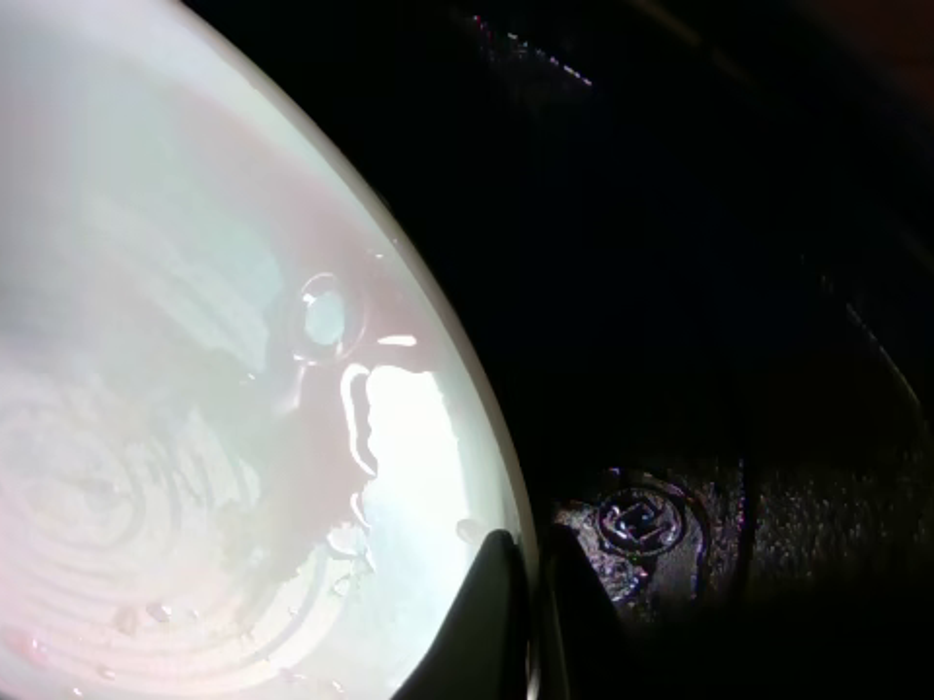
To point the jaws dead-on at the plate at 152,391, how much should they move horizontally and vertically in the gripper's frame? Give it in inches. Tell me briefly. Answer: 2.4 inches left and 0.8 inches up, roughly.
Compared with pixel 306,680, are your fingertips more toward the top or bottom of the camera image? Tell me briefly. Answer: The fingertips are closer to the top edge than pixel 306,680.
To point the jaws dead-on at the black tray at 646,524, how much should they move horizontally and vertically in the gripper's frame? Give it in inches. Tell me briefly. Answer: 0.8 inches right and 0.1 inches up, roughly.
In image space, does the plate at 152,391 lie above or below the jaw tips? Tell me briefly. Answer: The plate at 152,391 appears above the jaw tips in the image.
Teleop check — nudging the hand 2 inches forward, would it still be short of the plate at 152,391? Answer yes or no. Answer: no
